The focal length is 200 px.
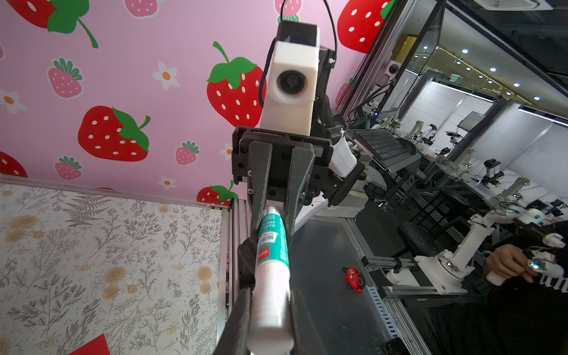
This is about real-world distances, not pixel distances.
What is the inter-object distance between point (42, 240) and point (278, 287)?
0.684 meters

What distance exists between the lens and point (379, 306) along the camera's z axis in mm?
636

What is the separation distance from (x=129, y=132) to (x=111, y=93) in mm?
100

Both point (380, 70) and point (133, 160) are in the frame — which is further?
point (133, 160)

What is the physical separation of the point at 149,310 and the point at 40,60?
0.588 m

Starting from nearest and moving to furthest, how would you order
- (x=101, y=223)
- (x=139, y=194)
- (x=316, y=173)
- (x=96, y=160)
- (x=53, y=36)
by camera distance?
(x=316, y=173), (x=53, y=36), (x=101, y=223), (x=96, y=160), (x=139, y=194)

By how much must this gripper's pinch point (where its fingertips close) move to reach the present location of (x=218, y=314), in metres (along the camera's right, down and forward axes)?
(-0.140, 0.242, 0.380)

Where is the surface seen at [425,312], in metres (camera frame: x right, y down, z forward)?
(0.564, 0.455, 0.750)

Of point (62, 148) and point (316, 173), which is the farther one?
point (62, 148)

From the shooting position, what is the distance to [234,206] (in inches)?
29.41

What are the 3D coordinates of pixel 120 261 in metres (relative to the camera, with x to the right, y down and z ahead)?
(-0.388, 0.178, 0.493)

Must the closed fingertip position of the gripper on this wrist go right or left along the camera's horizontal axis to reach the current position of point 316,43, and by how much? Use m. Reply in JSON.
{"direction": "right", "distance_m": 0.028}

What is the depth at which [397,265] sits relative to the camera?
2.582 ft

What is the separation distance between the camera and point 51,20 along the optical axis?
421 mm

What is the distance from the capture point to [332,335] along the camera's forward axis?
523 mm

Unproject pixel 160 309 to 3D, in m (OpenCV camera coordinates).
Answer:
(-0.262, 0.264, 0.447)

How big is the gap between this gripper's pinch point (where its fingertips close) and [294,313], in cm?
2.6

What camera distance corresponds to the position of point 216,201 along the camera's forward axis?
30.54 inches

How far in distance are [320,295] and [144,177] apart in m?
0.670

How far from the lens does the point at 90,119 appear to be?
0.540 meters

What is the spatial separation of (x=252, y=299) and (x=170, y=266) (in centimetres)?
53.7

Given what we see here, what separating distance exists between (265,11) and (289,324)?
0.583 m

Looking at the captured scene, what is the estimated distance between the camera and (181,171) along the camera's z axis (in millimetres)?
677

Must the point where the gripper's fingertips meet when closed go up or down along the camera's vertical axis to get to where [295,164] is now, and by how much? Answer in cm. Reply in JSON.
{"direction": "up", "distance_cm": 6.7}

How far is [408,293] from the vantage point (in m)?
0.700

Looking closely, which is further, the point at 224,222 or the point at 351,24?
the point at 224,222

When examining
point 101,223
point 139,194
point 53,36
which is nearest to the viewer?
point 53,36
